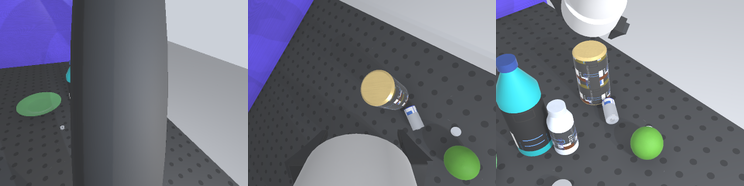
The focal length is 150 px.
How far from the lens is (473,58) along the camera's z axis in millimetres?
1134

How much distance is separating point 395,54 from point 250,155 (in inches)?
26.22

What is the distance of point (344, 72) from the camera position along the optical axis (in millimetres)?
453

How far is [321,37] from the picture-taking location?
1.705 feet

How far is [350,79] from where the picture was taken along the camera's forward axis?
43.9 cm

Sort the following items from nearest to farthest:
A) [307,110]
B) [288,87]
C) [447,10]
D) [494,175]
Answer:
1. [494,175]
2. [307,110]
3. [288,87]
4. [447,10]

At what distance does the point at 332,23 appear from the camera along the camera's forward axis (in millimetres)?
508

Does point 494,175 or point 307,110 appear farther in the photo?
point 307,110

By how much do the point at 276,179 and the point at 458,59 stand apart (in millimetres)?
654

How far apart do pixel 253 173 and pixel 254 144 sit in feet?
0.342

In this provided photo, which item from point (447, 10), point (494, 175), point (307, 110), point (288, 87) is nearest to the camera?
point (494, 175)

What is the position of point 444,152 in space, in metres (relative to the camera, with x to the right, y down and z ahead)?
(0.149, 0.124, 0.310)

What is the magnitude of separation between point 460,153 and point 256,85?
2.344 feet

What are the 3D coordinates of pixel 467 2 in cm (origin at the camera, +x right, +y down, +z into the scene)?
(77.5, -72.9, 121.4)

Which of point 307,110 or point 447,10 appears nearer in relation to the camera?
point 307,110

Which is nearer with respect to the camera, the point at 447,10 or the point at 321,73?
the point at 321,73

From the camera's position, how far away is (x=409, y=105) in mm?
356

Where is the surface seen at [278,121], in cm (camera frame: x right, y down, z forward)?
(-33.9, 10.2, 54.5)

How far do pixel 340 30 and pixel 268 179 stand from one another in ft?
1.856

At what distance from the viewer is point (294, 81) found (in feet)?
1.780

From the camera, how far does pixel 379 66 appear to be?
0.406 metres

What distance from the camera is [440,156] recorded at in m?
0.311

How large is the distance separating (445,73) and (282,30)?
1.875ft
